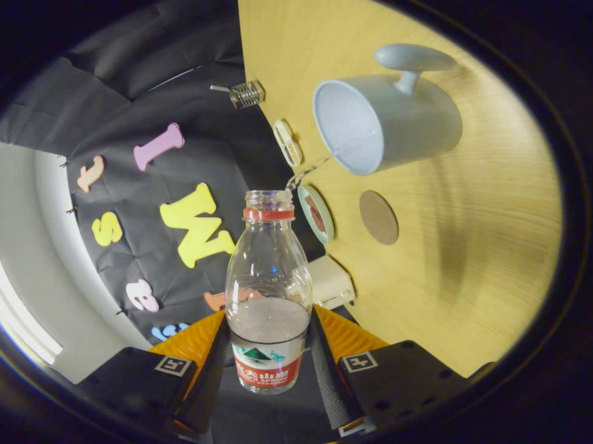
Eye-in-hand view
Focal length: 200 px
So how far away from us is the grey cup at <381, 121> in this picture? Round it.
Looks like 4 inches.
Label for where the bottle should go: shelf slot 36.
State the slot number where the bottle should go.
The bottle should go in shelf slot 36.
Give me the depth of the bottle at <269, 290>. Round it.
Its depth is about 4 inches.
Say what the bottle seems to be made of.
Clear plastic
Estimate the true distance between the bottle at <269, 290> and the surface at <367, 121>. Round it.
I'd say 5 inches.
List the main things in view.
Bottle, mug, coasters, foam-like letters, gripper, table
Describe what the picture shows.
A gripper holds a clear bottle near a grey-blue mug on a wood-look table, with colourful letters on a dark cloth alongside.
